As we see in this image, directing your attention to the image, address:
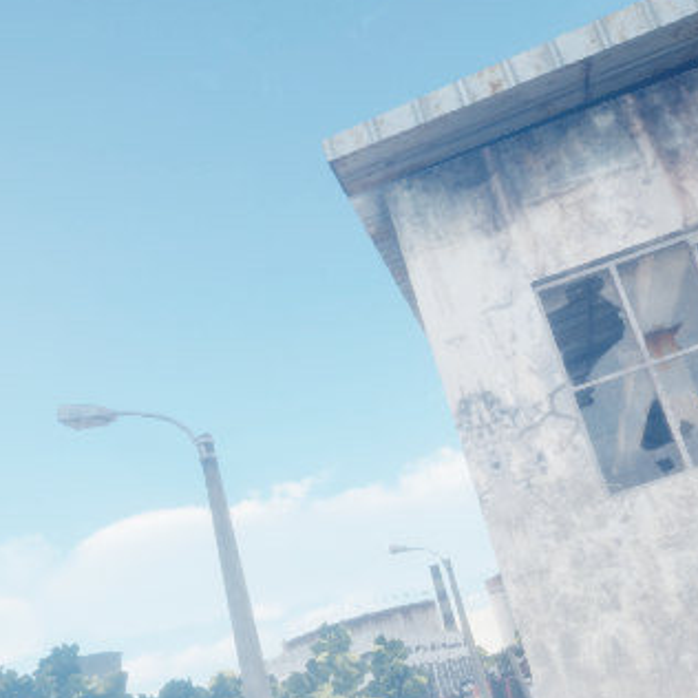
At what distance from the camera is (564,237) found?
8.13 meters

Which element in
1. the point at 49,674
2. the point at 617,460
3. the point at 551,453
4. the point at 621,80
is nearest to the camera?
the point at 551,453

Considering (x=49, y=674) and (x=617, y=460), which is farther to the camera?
(x=49, y=674)

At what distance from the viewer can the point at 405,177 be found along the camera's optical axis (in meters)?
9.12

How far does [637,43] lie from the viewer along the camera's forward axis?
8041 mm

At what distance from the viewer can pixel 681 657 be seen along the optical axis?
602 cm

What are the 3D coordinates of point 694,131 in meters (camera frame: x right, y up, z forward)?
(3.99, 2.46, 8.11)

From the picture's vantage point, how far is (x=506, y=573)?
6892mm

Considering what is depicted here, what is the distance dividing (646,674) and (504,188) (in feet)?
18.6

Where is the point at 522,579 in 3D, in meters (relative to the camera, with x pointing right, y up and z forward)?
(1.78, -2.37, 6.81)

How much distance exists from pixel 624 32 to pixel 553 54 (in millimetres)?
788

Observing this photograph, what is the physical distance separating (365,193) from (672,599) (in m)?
5.95

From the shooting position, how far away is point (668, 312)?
10.0 metres

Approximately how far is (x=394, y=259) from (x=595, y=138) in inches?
129

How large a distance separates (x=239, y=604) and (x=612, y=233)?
758 cm

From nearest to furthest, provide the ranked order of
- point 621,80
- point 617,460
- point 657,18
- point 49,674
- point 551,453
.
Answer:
point 551,453
point 657,18
point 621,80
point 617,460
point 49,674

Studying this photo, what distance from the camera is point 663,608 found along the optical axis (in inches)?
246

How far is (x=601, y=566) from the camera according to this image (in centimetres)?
660

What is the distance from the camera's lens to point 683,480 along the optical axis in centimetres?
666

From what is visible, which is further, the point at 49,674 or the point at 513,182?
the point at 49,674

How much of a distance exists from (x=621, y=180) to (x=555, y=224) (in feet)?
2.99

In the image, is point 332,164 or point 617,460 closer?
point 332,164

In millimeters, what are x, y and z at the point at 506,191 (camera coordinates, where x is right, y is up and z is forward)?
(1918, 1803, 8598)
